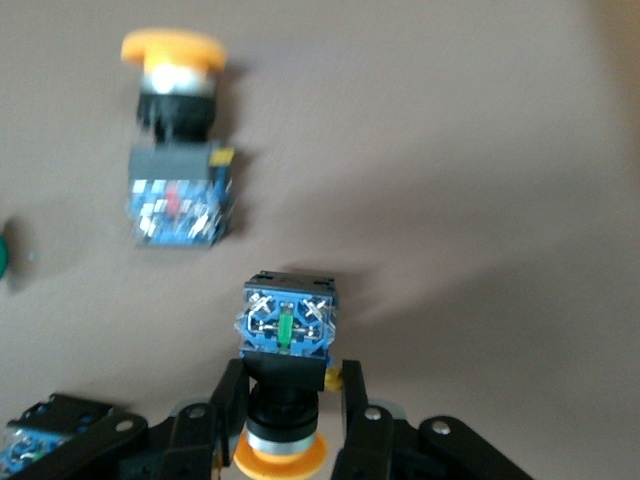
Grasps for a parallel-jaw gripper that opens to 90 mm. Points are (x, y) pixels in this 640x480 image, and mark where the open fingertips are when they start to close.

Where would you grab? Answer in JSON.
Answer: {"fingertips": [[129, 65], [245, 237]]}

